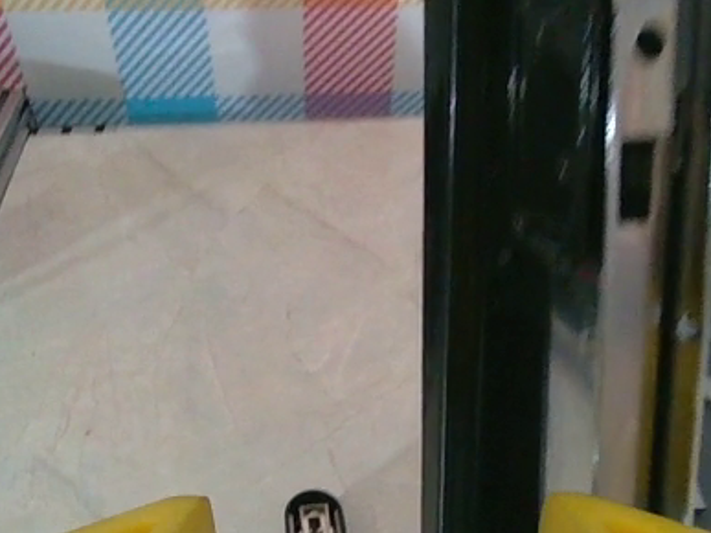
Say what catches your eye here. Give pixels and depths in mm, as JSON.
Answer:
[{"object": "stapler", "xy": [502, 282], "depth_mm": 104}]

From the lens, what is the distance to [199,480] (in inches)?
14.92

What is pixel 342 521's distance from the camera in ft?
1.113

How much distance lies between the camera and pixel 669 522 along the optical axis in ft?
0.260

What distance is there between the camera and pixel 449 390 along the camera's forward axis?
107 mm

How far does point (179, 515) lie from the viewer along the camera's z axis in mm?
83

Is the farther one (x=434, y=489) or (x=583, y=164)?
(x=434, y=489)

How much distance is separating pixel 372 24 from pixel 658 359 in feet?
2.059

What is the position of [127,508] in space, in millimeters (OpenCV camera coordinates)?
(-116, 123, 369)

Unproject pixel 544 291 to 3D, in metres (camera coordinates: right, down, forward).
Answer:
(0.026, 0.003, 0.100)

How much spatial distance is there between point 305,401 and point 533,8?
0.352m

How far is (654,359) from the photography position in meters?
0.092

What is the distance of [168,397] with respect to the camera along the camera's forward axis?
0.418m

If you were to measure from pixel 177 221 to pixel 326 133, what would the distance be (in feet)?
0.546

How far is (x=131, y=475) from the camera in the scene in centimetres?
38.1

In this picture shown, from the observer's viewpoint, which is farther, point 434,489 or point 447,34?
point 434,489

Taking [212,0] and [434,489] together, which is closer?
[434,489]

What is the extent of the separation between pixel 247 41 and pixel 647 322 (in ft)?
2.071
